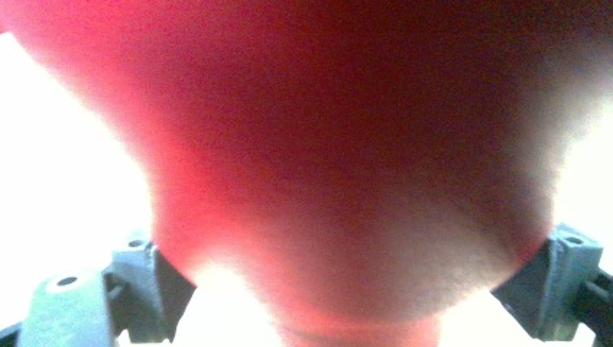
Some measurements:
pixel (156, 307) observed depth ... 69 millimeters.
